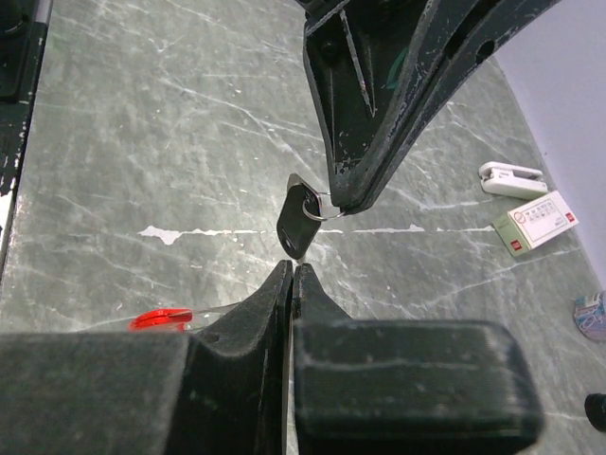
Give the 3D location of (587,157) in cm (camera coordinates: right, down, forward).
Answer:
(43.2, -10.4, 57.4)

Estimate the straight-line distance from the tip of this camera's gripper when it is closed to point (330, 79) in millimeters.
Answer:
85

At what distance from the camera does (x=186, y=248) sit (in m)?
0.362

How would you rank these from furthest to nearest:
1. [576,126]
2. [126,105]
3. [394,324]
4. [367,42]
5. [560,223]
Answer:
[576,126] > [560,223] > [126,105] > [367,42] > [394,324]

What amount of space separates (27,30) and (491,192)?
60.7cm

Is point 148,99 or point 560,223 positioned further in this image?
point 560,223

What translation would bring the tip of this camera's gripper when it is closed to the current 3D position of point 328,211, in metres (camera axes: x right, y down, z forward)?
(0.011, -0.022, 0.005)

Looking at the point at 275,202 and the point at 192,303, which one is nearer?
the point at 192,303

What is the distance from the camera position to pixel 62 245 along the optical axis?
32.8cm

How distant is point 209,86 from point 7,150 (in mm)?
218

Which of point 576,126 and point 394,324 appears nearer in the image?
point 394,324

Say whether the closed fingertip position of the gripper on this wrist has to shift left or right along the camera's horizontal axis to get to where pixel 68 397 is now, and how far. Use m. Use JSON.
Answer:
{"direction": "left", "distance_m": 0.017}

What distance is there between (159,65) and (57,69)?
0.106m

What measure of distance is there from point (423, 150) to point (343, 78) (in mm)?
397

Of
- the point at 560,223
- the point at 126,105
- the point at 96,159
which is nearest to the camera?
the point at 96,159

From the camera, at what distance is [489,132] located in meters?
0.598

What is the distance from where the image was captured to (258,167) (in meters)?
0.429

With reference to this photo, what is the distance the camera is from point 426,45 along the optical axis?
0.427 ft

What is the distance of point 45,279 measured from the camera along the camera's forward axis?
1.028ft

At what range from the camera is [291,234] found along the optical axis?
0.169 metres

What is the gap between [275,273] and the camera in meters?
0.127

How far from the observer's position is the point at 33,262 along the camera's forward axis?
31.6 cm

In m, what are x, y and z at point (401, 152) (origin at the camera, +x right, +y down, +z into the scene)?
(0.036, -0.029, 0.146)

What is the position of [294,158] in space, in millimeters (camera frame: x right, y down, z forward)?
(-19, -80, 449)

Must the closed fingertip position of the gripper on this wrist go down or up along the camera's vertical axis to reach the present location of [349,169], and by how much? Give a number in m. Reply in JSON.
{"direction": "up", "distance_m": 0.039}

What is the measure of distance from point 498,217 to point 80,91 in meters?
0.544

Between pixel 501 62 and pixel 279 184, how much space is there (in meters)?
0.554
